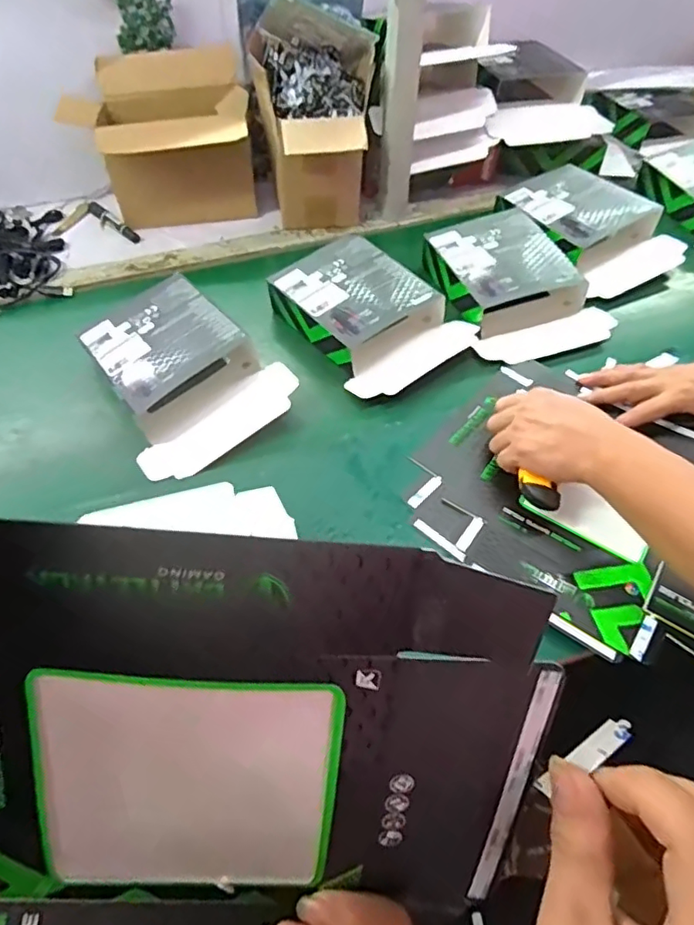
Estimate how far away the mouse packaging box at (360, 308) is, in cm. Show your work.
Edges: (314, 250), (426, 374)
True span ≈ 22.0 cm
Span in pixels = √((426 - 314)² + (374 - 250)²) = 167 px
Focal length ≈ 580 px
Distance from the camera = focal length · true span / span in pixels = 580 · 22.0 / 167 = 76.4 cm
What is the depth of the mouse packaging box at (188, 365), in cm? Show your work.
Edges: (132, 299), (232, 450)
True span ≈ 21.7 cm
Span in pixels = √((232 - 132)² + (450 - 299)²) = 181 px
Distance from the camera = focal length · true span / span in pixels = 580 · 21.7 / 181 = 69.5 cm
